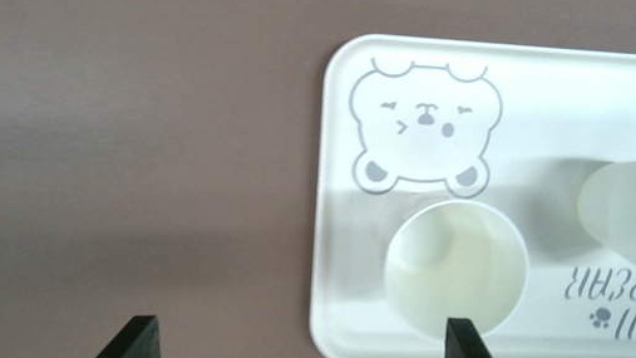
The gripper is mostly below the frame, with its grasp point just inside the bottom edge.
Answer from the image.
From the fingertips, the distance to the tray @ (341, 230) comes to 6.4 inches.
